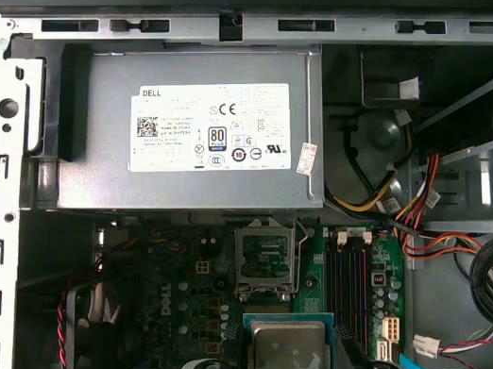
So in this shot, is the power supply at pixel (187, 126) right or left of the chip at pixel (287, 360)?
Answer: left
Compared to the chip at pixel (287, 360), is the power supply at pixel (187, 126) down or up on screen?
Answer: up
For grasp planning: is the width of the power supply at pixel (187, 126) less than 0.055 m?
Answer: No
